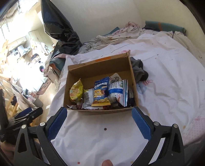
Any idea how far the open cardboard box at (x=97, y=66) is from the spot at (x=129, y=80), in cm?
Estimated: 15.3 cm.
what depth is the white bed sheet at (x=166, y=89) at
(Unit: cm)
24.2 cm from the camera.
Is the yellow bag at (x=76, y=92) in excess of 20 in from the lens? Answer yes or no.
No
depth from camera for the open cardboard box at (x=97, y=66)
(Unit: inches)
Its depth is about 13.0 in.
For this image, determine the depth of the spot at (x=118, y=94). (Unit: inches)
10.3 in, roughly.
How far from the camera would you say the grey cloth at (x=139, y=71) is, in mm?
321 mm.
